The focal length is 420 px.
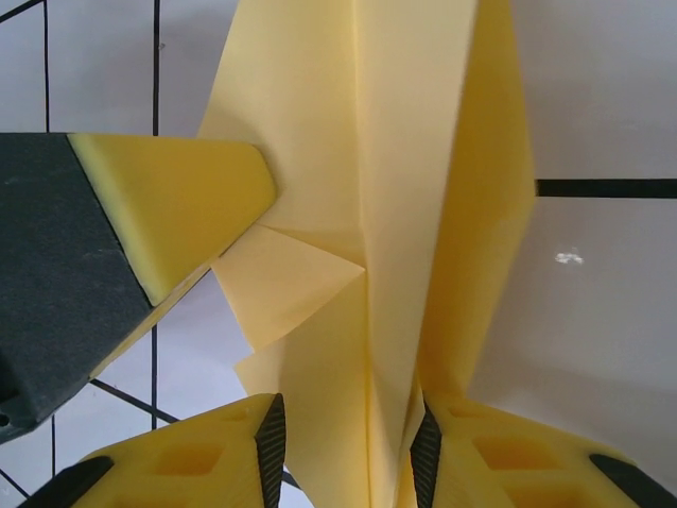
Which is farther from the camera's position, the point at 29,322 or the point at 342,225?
the point at 342,225

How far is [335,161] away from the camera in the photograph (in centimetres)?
10.1

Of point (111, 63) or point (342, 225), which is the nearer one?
point (342, 225)

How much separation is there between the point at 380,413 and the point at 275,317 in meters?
0.035

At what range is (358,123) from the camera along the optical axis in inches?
3.95

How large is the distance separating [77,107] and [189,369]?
0.145m

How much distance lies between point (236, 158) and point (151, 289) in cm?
3.5

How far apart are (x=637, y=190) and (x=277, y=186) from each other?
8.0 centimetres

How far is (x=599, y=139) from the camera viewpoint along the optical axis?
9.0 cm

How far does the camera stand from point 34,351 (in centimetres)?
8.0

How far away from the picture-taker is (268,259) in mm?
107

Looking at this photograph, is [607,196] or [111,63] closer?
[607,196]

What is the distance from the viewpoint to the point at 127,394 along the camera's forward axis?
199mm

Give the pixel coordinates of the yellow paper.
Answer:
(414, 159)

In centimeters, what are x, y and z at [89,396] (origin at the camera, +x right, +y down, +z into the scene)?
(-13.2, 7.6, 21.9)

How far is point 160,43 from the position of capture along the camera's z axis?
0.562 feet

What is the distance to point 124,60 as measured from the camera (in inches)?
7.31

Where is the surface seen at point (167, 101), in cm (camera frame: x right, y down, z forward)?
(-7.0, -6.2, 17.1)
